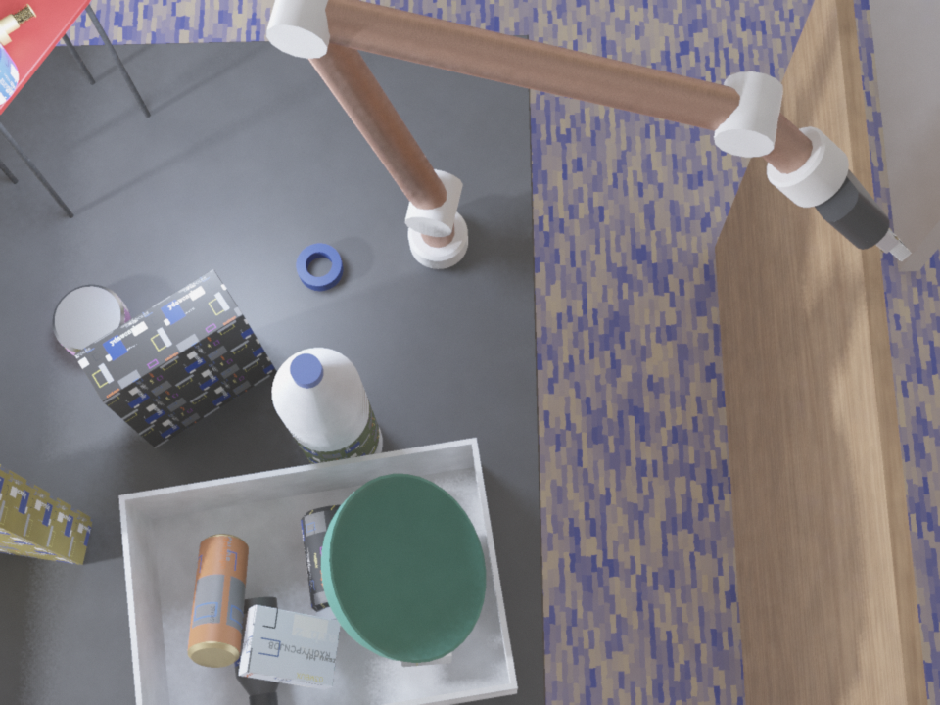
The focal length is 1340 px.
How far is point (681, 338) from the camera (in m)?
2.385
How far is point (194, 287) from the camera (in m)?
1.379
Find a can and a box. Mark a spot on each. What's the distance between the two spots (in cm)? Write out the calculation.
Can: at (218, 601), depth ~ 138.9 cm
Box: at (177, 360), depth ~ 137.0 cm
Offset in the image plane ~ 25.2 cm
Depth offset = 138.9 - 137.0 = 1.9 cm
Straight-line distance = sqrt(offset in the image plane**2 + depth offset**2) = sqrt(25.2**2 + 1.9**2) = 25.3 cm
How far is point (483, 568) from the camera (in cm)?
138.8
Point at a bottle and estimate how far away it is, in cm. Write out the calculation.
Pixel: (326, 406)
Edge pixels: (285, 423), (365, 392)
Span in pixels = sqrt((365 - 285)**2 + (423 - 392)**2) = 86 px
Physical span ~ 8.3 cm
Distance from the camera = focal length * physical span / span in pixels = 1340 * 8.3 / 86 = 129.3 cm
